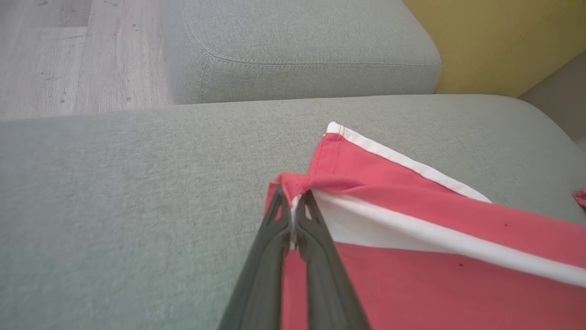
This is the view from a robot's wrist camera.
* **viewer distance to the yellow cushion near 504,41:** 432 millimeters
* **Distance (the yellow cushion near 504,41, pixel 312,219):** 622 millimeters
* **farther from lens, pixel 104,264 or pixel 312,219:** pixel 104,264
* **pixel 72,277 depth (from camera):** 129 millimeters
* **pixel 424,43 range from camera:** 503 millimeters
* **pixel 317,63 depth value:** 379 millimeters
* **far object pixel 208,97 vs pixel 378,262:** pixel 208,97
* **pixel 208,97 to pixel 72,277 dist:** 276 millimeters
